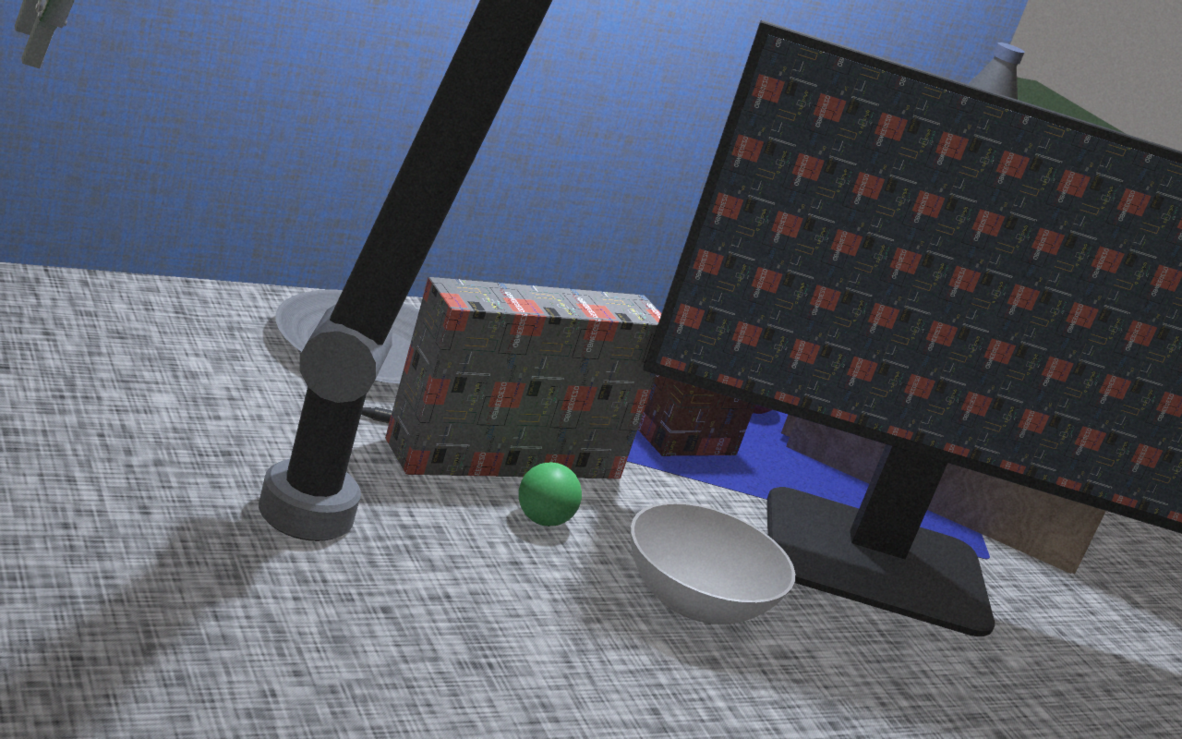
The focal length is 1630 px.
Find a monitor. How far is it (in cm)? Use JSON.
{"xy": [934, 307], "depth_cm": 145.8}
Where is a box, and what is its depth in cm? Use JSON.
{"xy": [522, 380], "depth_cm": 146.6}
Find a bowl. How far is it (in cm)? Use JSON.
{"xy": [708, 563], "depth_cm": 146.0}
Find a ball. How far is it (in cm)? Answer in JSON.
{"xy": [549, 494], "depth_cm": 142.5}
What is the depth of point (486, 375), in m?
1.447
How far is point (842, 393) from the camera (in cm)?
149.9
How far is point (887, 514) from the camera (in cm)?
155.7
